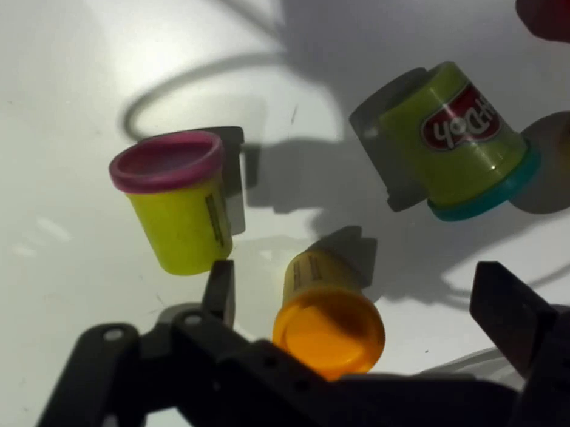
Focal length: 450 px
Prompt: Pick the farther one: the surface at (363, 270) or the orange lid at pixel (331, 322).
Response: The surface at (363, 270) lies farther out.

Prompt: Pick the farther one: the surface at (342, 73) or the surface at (314, 403).
Response: The surface at (342, 73) lies farther out.

Prompt: how far is it the surface at (96, 64) to the orange lid at pixel (331, 322)
Response: The distance is about 16.0 centimetres.

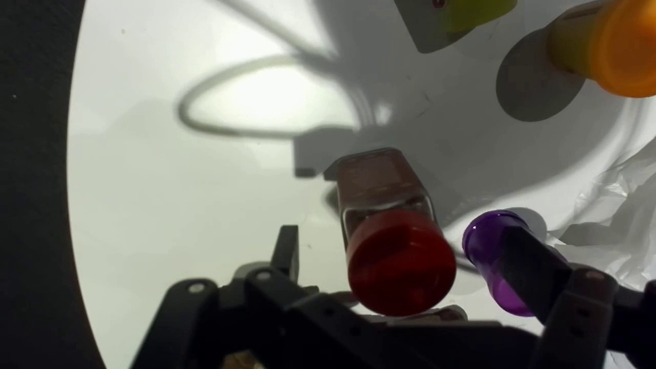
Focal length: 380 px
Prompt: Pick the farther one: the surface at (445, 127) or the surface at (3, 233).
Response: The surface at (3, 233) lies farther out.

Prompt: Pick the farther one: the surface at (466, 279) or the surface at (25, 228).
Response: The surface at (25, 228) lies farther out.

Prompt: how far is it the surface at (25, 228) to the surface at (101, 231)
Response: The distance is about 85.7 centimetres.

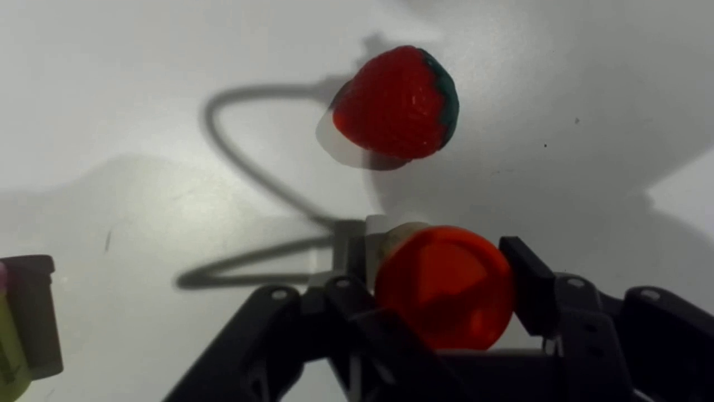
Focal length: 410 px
Prompt: Pick the farther one: the toy strawberry at pixel (399, 106) or the surface at (372, 363).
Response: The toy strawberry at pixel (399, 106) lies farther out.

Prompt: how far is it the toy strawberry at pixel (399, 106) to the surface at (372, 363)
Response: The distance is about 9.2 centimetres.

